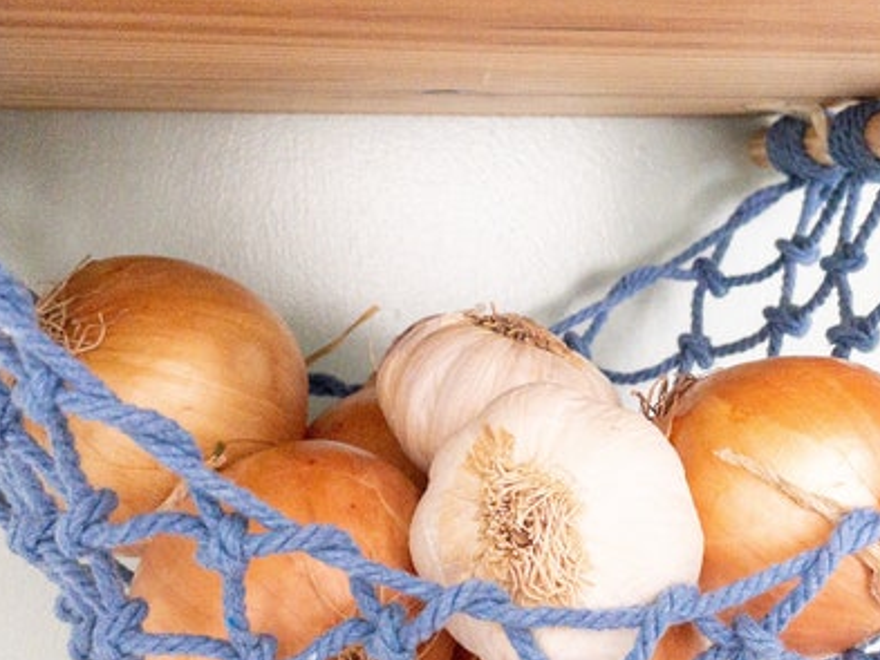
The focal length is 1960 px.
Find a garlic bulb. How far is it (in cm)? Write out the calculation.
Location: (556, 520)
Edge pixels: (431, 482), (699, 564)
Apparent span = sqrt((699 - 431)**2 + (564 - 482)**2) = 280 px
Actual span ~ 6.3 cm
Depth = focal length * actual span / apparent span = 1960 * 6.3 / 280 = 44.1 cm
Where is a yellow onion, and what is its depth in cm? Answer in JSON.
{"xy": [287, 607], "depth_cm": 44.3}
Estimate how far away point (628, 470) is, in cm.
44.2
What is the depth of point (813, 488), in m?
0.458
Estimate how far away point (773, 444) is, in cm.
46.4
